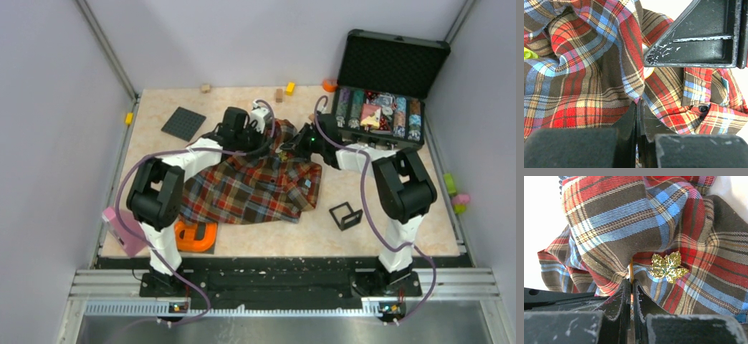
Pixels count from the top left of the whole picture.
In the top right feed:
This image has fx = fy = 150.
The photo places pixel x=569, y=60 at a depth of 0.146 metres.
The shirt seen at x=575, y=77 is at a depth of 0.153 metres.
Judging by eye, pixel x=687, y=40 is 0.133 metres from the camera.
